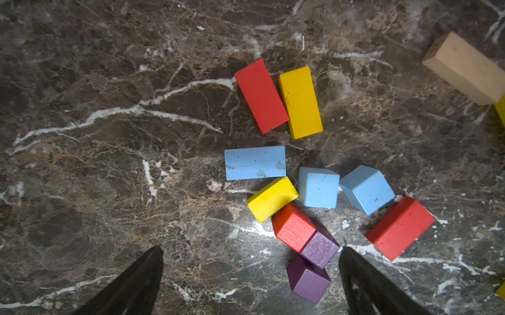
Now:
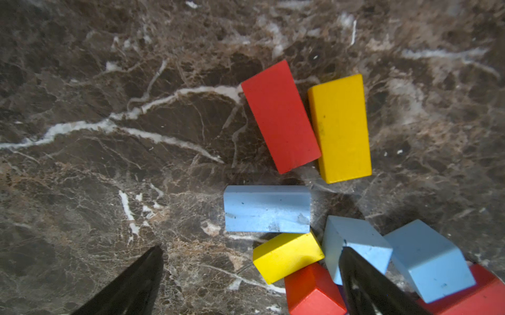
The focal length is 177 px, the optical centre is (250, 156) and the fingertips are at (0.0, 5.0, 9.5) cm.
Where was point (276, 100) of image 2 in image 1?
[257, 83]
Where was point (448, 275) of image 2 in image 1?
[378, 192]
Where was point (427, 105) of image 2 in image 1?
[354, 86]
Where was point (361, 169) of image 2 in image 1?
[316, 127]
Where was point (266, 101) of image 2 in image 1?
[251, 84]
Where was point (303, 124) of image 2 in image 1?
[276, 99]
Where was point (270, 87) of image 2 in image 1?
[253, 75]
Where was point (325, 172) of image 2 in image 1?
[293, 130]
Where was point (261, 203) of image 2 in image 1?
[251, 156]
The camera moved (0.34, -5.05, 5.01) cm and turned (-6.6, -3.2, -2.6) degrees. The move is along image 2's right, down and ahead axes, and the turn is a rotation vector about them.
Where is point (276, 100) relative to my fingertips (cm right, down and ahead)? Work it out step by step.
In image 1: (257, 83)
Lens distortion: small, but non-square pixels can throw off triangulation
Estimated depth ≈ 10.6 cm
Right of the camera ≈ 1.5 cm
Down from the camera ≈ -3.2 cm
From the fingertips = (right, down, depth) − fingertips = (1.5, -3.2, 10.6) − (0.0, 5.0, 9.5) = (1.5, -8.2, 1.1) cm
Between the fingers? no
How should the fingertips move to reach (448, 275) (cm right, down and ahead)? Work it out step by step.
In image 1: (378, 192)
Lens distortion: small
Corrected for the turn = (378, 192) rotated by (6.6, 3.2, 2.6) degrees = (390, 178)
Shift in y = 178 − 275 = -97 px
Pixels from centre = 178 − 156 = 22 px
Depth = (focal length × move down − pixels from centre × move ahead) / shift = (177 × (-5.05) − 22 × 5.01) / (-97) = (-893.85 − 110.22) / (-97) = -1004.07 / (-97) = 10.4 cm
Right of the camera ≈ 11.7 cm
Down from the camera ≈ 6.6 cm
From the fingertips = (right, down, depth) − fingertips = (11.7, 6.6, 10.4) − (0.0, 5.0, 9.5) = (11.7, 1.6, 0.9) cm
Between the fingers? no
